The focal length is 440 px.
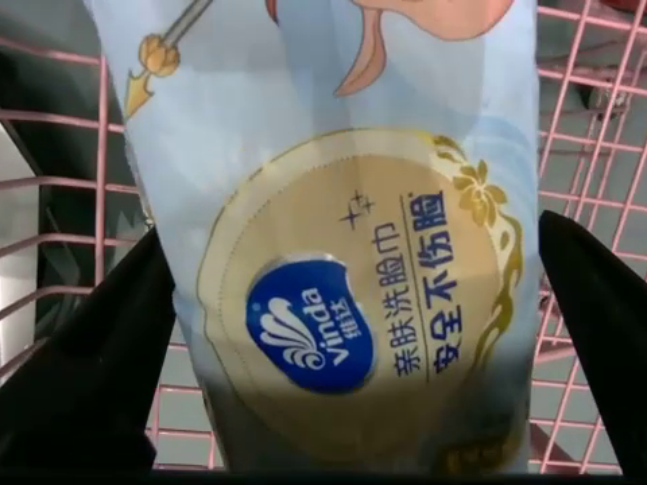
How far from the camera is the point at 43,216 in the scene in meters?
0.58

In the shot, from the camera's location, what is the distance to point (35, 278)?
59.4 cm

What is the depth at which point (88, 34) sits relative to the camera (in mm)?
684

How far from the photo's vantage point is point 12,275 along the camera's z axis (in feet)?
1.88

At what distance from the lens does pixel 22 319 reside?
598mm

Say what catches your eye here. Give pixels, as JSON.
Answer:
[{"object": "pale blue wipes pack", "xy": [345, 160]}]

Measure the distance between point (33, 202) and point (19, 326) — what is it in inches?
6.90

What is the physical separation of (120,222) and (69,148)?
0.490 ft

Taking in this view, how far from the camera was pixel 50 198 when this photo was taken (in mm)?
583

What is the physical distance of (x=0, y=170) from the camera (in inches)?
21.21

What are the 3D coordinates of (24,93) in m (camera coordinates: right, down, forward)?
(-0.486, -0.242, 0.717)

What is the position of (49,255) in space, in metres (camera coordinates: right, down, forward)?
(-0.379, 0.018, 0.610)

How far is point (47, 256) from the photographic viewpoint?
24.00 inches
